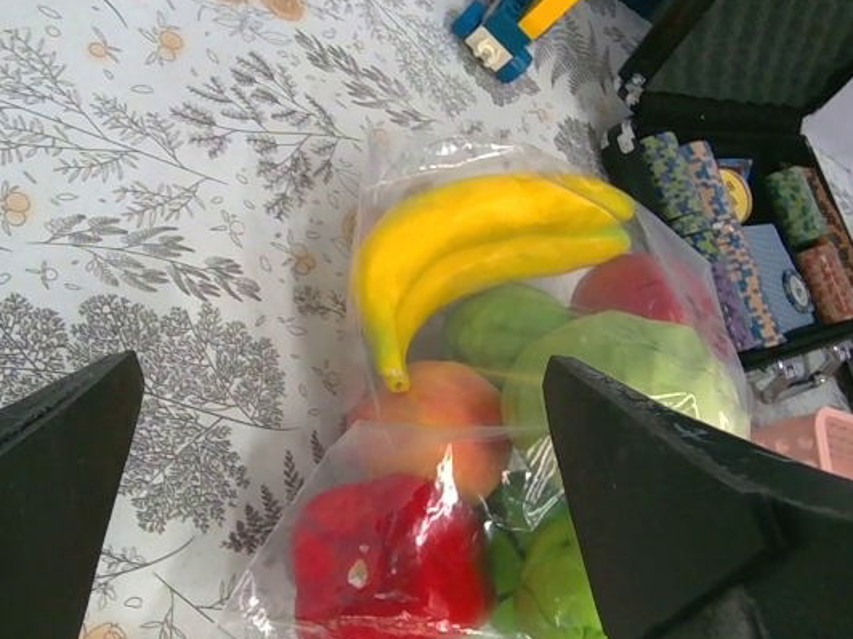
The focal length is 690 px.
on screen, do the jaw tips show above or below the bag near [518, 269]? The jaw tips appear below the bag near [518, 269] in the 2D image.
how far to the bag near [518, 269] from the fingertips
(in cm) It measures 23.5 cm.
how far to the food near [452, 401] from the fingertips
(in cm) It measures 17.5 cm.
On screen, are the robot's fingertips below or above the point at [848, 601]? In the picture, the robot's fingertips are above the point at [848, 601].
